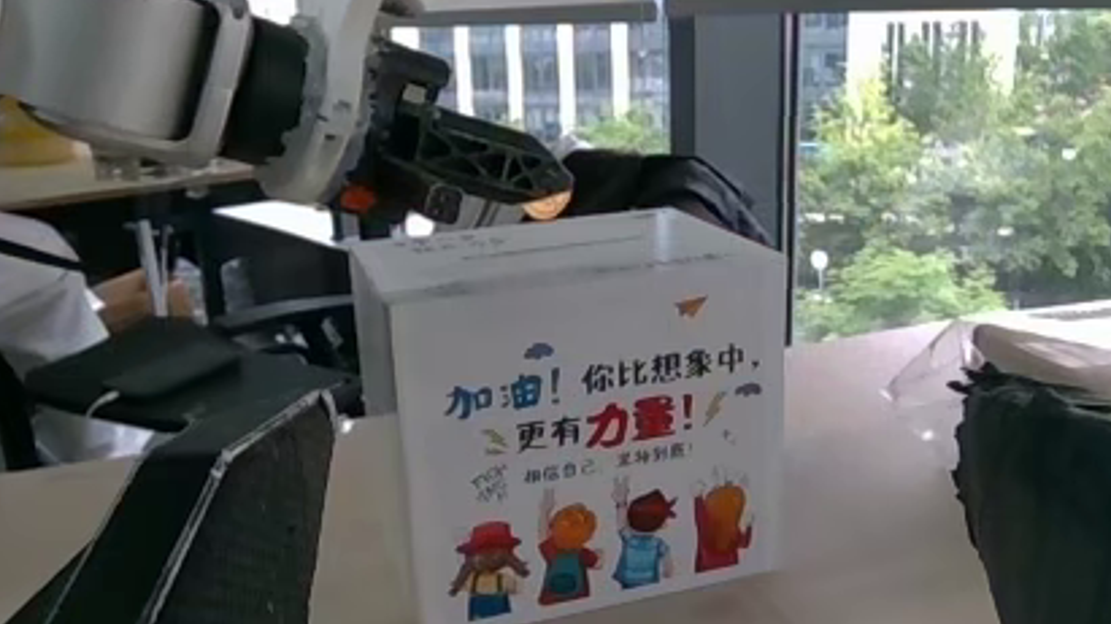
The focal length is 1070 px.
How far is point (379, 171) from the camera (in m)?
0.39
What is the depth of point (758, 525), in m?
0.44
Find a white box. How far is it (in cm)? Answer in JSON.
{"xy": [577, 371], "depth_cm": 39.1}
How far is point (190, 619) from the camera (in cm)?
6.7
